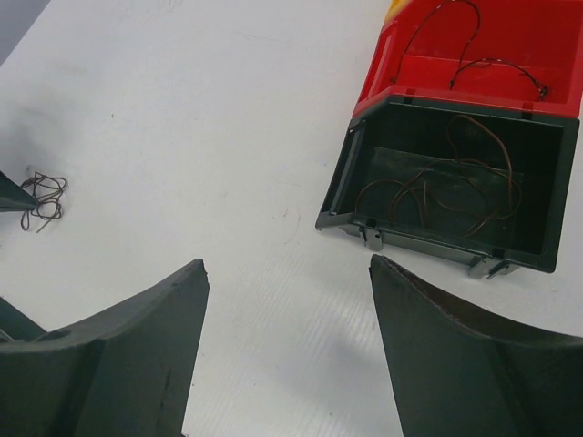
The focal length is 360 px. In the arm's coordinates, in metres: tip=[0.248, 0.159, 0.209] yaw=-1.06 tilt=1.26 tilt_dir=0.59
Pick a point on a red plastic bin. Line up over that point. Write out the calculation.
Red plastic bin: at (533, 34)
Where the gripper would land: (344, 316)
Offset right in the picture ≈ 0.192 m
Offset up in the picture ≈ 0.240 m
Picture right, in the arm's axes = (cos(yaw), sin(yaw)) = (cos(-1.06), sin(-1.06)) = (0.489, -0.872)
Picture up, in the arm's axes = (-sin(yaw), cos(yaw)) = (0.872, 0.489)
Move = offset right * picture right + offset up * picture up = 0.192 * (0.489, -0.872) + 0.240 * (0.872, 0.489) = (0.303, -0.050) m
Target = tip + move = (0.248, 0.159) + (0.303, -0.050) = (0.551, 0.109) m
Distance to move = sqrt(0.303^2 + (-0.050)^2) = 0.307 m
Lined up before the move (within 0.02 m)? 0.307 >= 0.02, so no
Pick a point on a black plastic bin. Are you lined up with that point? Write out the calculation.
Black plastic bin: at (395, 140)
Where the gripper would land: (344, 316)
Offset right in the picture ≈ 0.062 m
Offset up in the picture ≈ 0.164 m
Picture right, in the arm's axes = (cos(yaw), sin(yaw)) = (cos(-1.06), sin(-1.06)) = (0.489, -0.872)
Picture up, in the arm's axes = (-sin(yaw), cos(yaw)) = (0.872, 0.489)
Move = offset right * picture right + offset up * picture up = 0.062 * (0.489, -0.872) + 0.164 * (0.872, 0.489) = (0.173, 0.026) m
Target = tip + move = (0.248, 0.159) + (0.173, 0.026) = (0.421, 0.185) m
Distance to move = sqrt(0.173^2 + 0.026^2) = 0.175 m
Lined up (within 0.02 m)? 0.175 >= 0.02, so no
